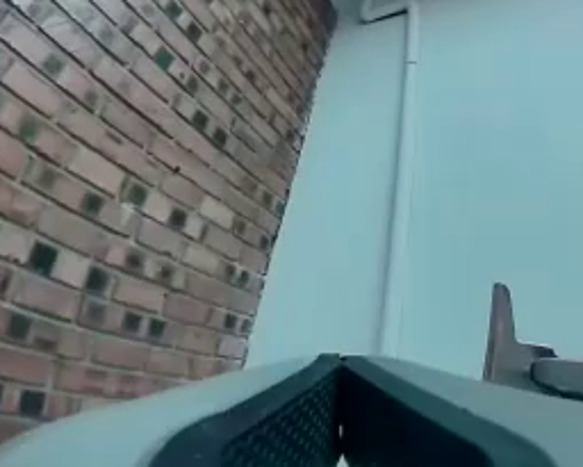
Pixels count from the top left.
### Does the gap between the lens and pixel (490, 67) exceed 200cm? (yes/no)
no

### Distance from camera to pixel (288, 99): does it exceed 50cm? (yes/no)
yes

### Identify the one closer to the camera: pixel (37, 365) or pixel (477, 217). Tell me briefly.
The closer one is pixel (37, 365).

### Please report the distance between the lens and pixel (493, 217). Use cm. Tell me briefly.
Roughly 70.3cm.

### Estimate how far from the lens pixel (160, 351) is. Use cm. Tell me briefly.
It's 71.9cm away.

### Estimate how far from the lens pixel (570, 44) is. Use cm. Tell me briefly.
Maybe 71.0cm.

### Pixel (288, 99) to pixel (477, 217), how far in cm? Tell me briefly.
approx 69.9cm

### What's the straight distance from pixel (493, 217) over to pixel (570, 44) in cm? Tell me briefly.
They're about 61.6cm apart.

